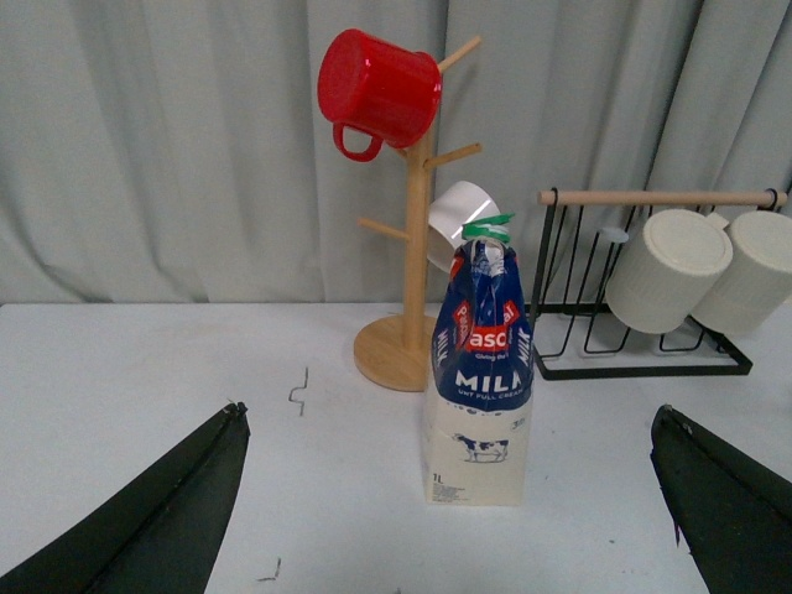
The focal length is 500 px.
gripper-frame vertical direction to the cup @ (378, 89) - up
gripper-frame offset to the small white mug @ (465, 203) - 5.8 cm to the right; 8.3 cm down; 37.8 cm forward
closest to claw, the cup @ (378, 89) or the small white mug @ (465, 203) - the cup
